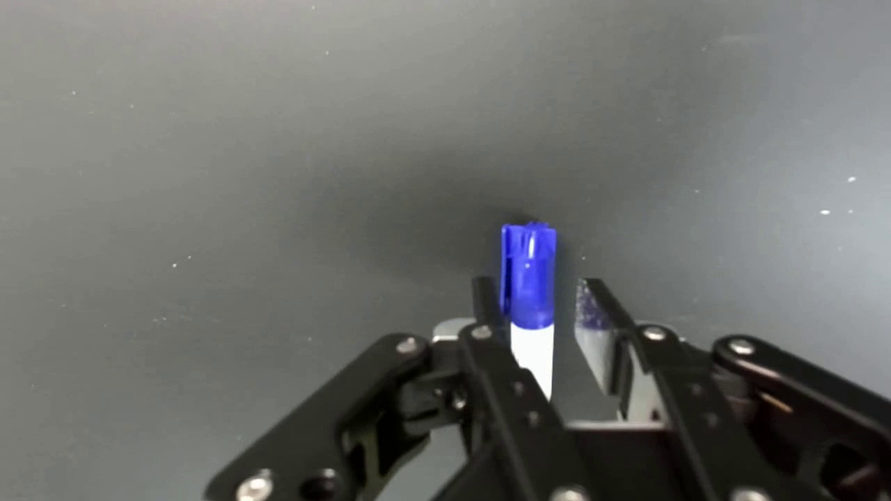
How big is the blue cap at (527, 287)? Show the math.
Physical size ≈ 3.9 cm
Opposite edges: (526, 328), (529, 223)
Size in pixels = √((529 - 526)² + (328 - 223)²) = 105 px
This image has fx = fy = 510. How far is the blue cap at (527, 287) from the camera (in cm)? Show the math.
Depth = focal length · physical size / size in pixels = 510 · 3.9 / 105 = 18.9 cm
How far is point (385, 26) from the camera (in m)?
0.168
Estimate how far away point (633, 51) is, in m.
0.166
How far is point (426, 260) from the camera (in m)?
0.195
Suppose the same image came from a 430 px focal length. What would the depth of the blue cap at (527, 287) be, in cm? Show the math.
Depth = focal length · physical size / size in pixels = 430 · 3.9 / 105 = 16.0 cm
